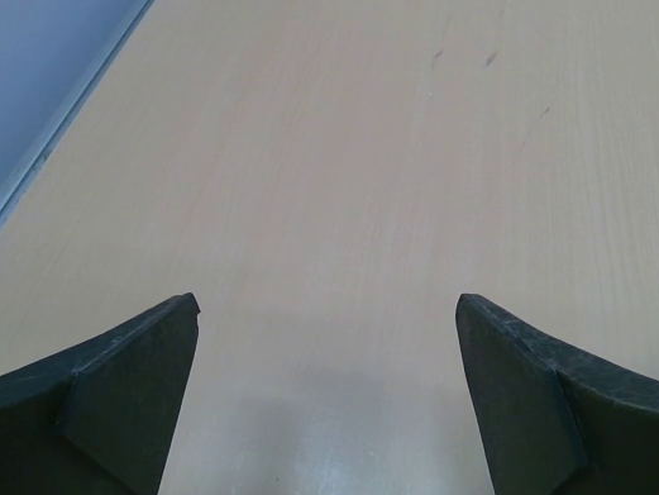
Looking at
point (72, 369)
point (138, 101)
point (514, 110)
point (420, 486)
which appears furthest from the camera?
point (138, 101)

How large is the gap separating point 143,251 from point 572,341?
0.685 ft

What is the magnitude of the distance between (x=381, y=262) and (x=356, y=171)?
0.194ft

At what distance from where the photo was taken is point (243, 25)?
0.350 meters

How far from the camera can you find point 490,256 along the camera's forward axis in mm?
235

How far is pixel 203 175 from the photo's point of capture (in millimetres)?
279

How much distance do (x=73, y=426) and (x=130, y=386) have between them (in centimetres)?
2.1

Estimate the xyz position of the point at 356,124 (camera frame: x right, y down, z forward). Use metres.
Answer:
(0.016, -0.072, 0.289)

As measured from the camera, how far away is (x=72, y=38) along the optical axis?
1.194 ft

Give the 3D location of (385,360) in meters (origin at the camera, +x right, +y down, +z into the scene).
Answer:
(0.024, 0.049, 0.214)

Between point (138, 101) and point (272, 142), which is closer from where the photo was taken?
point (272, 142)

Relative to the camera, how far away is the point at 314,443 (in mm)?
198

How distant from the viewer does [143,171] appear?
28.4 centimetres

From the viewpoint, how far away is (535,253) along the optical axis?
0.768 ft

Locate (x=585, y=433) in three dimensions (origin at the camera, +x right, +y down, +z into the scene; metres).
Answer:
(0.038, 0.028, 0.071)

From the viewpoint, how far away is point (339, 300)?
231 mm

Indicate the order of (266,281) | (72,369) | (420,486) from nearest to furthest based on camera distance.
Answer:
(72,369), (420,486), (266,281)

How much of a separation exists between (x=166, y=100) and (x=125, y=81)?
0.037 metres

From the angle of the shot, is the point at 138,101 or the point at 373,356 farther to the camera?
the point at 138,101

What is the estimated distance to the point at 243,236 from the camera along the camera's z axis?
0.255 metres

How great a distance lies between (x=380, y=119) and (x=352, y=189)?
0.054m

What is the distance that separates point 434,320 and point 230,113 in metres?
0.177

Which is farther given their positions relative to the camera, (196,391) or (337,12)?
(337,12)
